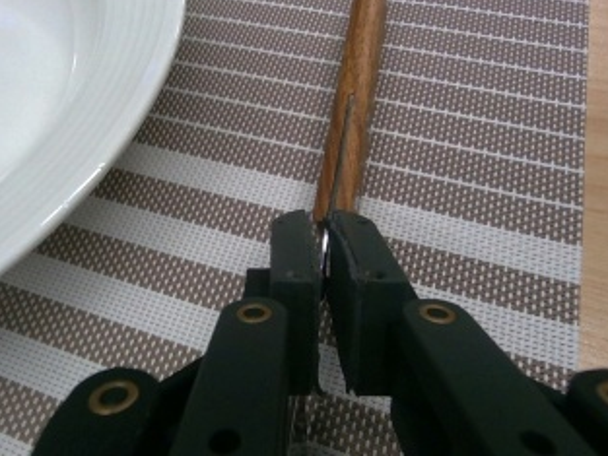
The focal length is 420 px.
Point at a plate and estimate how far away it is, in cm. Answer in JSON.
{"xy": [18, 72], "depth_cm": 15.3}
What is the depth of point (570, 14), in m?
0.153
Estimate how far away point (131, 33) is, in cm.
12.0
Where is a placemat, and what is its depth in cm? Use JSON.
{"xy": [109, 299], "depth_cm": 11.9}
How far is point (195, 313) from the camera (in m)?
0.115
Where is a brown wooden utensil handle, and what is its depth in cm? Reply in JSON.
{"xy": [344, 150], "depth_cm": 10.9}
